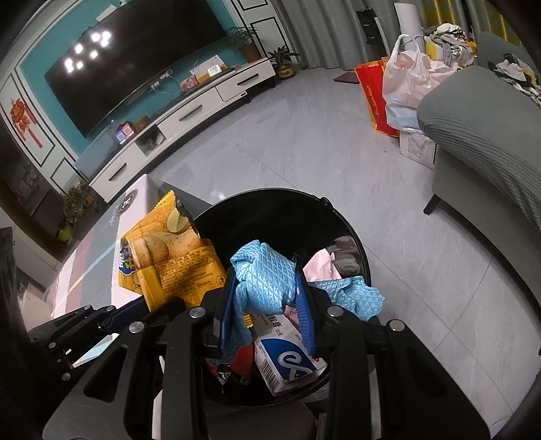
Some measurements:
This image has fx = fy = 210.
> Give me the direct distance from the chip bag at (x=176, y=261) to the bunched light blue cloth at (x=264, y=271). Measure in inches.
3.3 in.
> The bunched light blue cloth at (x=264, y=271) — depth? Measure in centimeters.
10.6 cm.
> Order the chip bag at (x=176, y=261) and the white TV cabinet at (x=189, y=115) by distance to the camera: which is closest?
The chip bag.
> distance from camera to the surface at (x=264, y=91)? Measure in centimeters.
182.7 cm.
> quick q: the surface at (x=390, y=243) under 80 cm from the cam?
Yes.
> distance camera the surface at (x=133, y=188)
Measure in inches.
17.9 in.
